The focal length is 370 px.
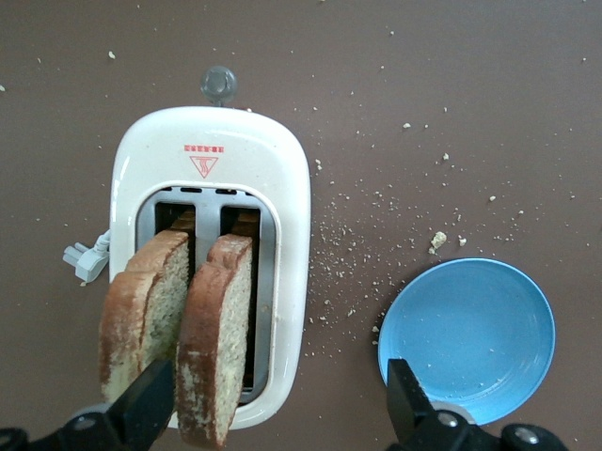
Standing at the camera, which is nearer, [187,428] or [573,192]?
[187,428]

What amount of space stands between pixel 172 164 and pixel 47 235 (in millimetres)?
253

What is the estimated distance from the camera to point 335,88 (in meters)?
0.372

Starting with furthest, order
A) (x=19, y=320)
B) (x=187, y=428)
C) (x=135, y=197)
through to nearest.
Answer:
(x=19, y=320) > (x=135, y=197) > (x=187, y=428)

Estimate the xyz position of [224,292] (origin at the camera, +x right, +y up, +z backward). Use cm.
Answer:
(-3.8, -3.0, -17.2)

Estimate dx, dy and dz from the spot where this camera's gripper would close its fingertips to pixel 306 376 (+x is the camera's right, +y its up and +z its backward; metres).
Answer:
(0.013, -0.107, -0.254)

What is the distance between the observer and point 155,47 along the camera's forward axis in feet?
1.175

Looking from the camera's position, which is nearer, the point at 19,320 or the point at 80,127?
the point at 80,127

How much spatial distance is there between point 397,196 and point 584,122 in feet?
0.707

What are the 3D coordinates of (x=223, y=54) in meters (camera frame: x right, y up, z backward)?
(-0.081, 0.175, -0.363)

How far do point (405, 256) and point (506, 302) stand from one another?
12.4 cm

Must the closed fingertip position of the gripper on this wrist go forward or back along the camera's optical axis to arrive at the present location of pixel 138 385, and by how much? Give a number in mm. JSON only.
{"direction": "back", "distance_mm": 38}

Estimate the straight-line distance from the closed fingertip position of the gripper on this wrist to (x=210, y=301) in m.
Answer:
0.044

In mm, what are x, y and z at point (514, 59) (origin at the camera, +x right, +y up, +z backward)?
(218, 176, -374)

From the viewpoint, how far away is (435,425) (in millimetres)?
102

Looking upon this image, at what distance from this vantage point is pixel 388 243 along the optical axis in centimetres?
39.8

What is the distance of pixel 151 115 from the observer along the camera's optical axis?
222 mm

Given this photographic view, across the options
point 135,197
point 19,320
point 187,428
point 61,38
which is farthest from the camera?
point 19,320

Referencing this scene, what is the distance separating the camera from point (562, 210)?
40.0cm

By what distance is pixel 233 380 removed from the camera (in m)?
0.205

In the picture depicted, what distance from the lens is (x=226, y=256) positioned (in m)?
0.193

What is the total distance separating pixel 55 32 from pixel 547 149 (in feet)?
1.700

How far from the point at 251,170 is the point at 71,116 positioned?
25.8 cm

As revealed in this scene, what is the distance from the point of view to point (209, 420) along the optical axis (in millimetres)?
171

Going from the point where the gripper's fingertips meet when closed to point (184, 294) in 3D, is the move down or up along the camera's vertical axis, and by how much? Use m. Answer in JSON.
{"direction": "up", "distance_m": 0.022}

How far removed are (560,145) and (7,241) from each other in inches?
23.49
